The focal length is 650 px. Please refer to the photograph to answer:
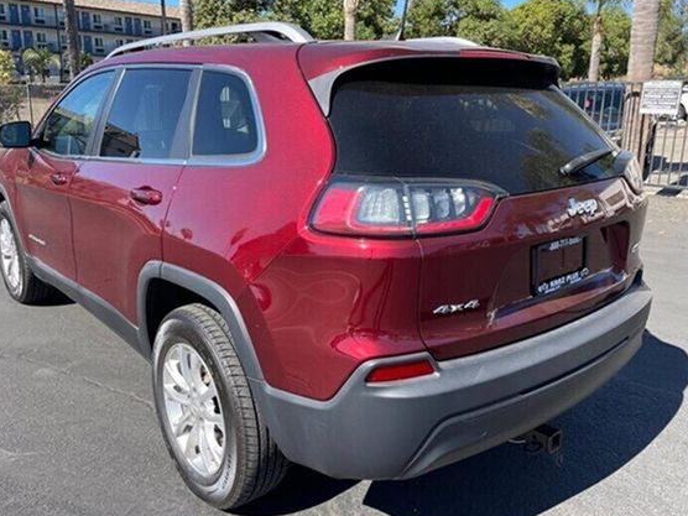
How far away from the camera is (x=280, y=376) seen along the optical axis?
2200 millimetres

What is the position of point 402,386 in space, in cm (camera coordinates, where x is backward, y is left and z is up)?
(-201, -18, -40)

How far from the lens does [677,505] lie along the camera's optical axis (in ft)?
8.88

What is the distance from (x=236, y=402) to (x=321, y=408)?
0.41 m

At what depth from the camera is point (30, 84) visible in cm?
2068

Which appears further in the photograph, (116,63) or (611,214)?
(116,63)

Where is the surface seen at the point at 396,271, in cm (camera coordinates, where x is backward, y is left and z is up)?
(-197, -16, -4)

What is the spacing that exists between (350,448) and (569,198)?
121 cm

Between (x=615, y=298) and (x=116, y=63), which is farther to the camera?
(x=116, y=63)

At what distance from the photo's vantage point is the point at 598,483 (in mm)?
2862

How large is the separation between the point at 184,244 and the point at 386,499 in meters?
1.35

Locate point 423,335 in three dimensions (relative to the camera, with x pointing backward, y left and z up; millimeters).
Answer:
(-2050, -250, -244)

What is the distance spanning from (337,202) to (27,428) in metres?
2.26

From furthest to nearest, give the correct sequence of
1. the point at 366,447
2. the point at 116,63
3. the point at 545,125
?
1. the point at 116,63
2. the point at 545,125
3. the point at 366,447

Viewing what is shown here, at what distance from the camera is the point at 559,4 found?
139ft

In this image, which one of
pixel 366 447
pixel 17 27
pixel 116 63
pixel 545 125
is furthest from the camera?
pixel 17 27

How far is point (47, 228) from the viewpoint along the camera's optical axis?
4077 mm

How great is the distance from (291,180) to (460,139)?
617mm

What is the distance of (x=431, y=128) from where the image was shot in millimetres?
2255

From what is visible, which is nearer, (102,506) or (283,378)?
(283,378)

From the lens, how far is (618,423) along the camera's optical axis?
3338 mm

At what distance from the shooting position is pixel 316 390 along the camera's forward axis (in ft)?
6.92

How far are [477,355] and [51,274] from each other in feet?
10.0
